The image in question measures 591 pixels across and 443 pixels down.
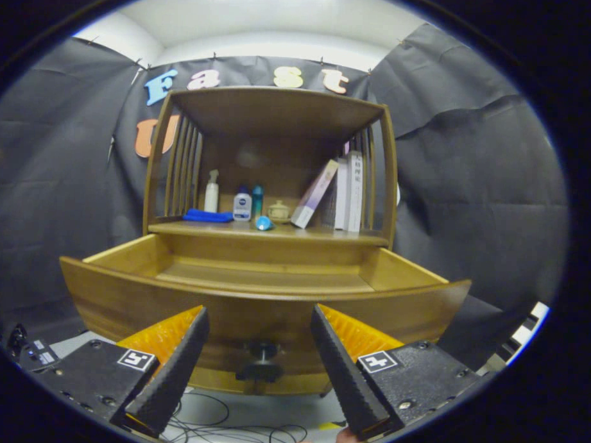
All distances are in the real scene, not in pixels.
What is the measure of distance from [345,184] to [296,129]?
0.270m

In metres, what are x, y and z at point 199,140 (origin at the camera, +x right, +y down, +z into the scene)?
(-0.341, -0.348, 0.645)

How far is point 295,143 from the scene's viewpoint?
2.397 ft

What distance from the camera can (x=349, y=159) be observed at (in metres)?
0.585

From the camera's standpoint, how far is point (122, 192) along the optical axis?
0.877 metres

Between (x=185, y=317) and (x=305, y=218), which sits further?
(x=305, y=218)

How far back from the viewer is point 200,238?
45.5cm

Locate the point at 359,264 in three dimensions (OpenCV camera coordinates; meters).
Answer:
(0.170, 0.127, 0.516)

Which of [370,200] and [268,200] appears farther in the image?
[268,200]

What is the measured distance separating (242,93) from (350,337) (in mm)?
547

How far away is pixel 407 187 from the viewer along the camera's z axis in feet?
3.201

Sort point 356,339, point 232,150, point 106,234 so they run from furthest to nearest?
point 106,234 > point 232,150 > point 356,339

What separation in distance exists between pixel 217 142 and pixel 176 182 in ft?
0.966

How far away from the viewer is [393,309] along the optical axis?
161 millimetres

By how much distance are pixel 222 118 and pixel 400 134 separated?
0.946 meters

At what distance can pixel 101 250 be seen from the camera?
77.8 cm

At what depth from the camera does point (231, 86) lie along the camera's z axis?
14.71 inches

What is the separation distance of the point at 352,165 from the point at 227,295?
544 millimetres

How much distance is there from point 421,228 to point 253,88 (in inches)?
37.35

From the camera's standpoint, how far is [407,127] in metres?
0.893

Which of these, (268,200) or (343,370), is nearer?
(343,370)

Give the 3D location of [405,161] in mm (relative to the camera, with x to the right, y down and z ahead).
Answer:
(606, -366, 951)

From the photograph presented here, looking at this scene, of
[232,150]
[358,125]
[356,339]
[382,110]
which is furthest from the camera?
[232,150]
